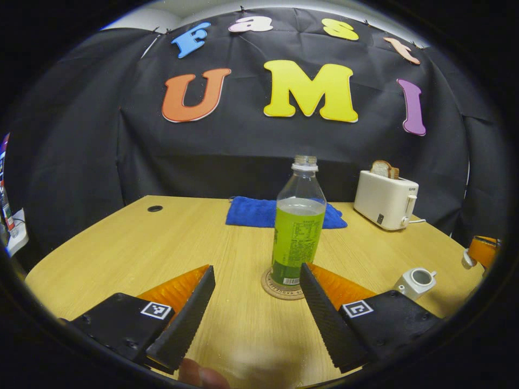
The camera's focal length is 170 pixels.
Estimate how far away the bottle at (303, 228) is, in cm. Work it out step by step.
Physical span ≈ 5.2 cm
Endpoints: (274, 223), (321, 232)
Span in pixels = √((321 - 274)² + (232 - 223)²) = 48 px
Depth = focal length · physical span / span in pixels = 170 · 5.2 / 48 = 18.4 cm
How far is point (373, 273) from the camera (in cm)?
21.4
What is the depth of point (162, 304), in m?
0.073
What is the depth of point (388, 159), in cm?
46.3
